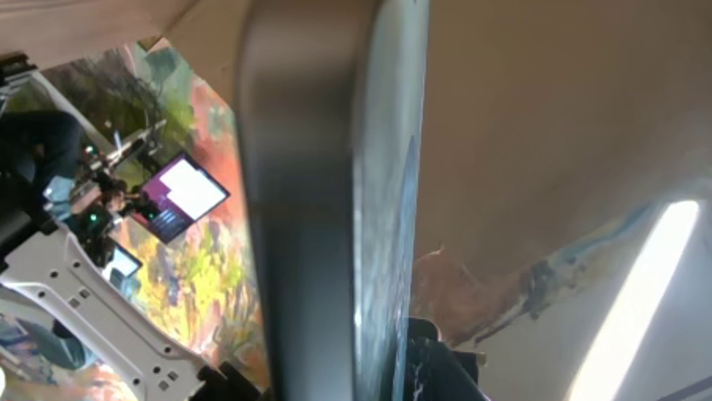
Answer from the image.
Which of point (315, 140) and point (233, 279) is at the front, depth-wise? point (315, 140)
Can you estimate how far point (197, 202) is from point (535, 107)? Use m. Just the number. 2.23
Which is closer to where the photo was taken from, point (183, 269) or point (535, 107)? point (535, 107)
Okay, point (107, 36) versus point (197, 202): which one's closer to the camera? point (107, 36)
